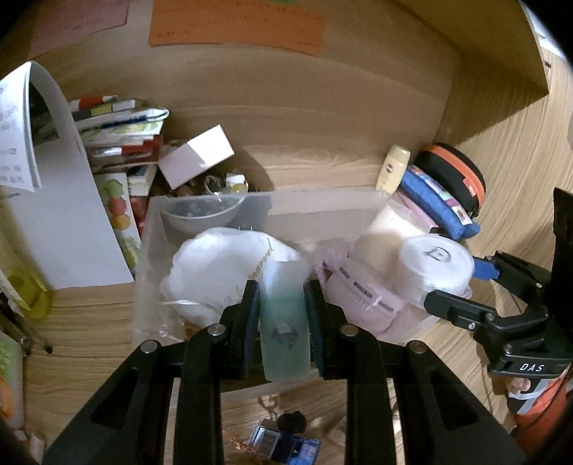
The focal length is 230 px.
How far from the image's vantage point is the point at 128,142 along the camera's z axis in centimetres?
12.3

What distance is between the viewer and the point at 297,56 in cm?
21.7

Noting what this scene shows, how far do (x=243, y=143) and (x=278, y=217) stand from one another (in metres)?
0.118

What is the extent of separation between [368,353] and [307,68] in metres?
0.298

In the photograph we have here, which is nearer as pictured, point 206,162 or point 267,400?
point 267,400

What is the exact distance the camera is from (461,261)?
5.37 inches

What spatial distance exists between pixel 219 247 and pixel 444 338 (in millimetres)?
253

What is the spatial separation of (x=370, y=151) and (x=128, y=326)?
0.422 m

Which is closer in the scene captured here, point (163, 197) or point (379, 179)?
point (163, 197)

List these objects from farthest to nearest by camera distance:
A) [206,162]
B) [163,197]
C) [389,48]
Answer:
[389,48] → [206,162] → [163,197]

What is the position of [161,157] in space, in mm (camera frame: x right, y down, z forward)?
(-117, -71, 182)

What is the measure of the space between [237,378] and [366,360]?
4.2cm

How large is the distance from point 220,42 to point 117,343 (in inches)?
12.46

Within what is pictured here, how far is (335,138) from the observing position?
1.053 feet

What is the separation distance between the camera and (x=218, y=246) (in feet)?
0.486

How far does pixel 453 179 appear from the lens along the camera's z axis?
0.308m

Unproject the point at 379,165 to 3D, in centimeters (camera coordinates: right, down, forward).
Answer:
(17.5, -12.6, 39.0)

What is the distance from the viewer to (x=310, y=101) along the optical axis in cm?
26.7

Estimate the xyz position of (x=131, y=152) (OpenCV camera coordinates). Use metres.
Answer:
(-0.114, -0.059, 0.132)

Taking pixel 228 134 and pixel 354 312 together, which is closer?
pixel 354 312

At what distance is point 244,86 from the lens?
0.736 feet

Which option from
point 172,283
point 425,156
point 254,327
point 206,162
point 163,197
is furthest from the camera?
point 425,156

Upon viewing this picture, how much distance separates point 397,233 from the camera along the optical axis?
0.180m
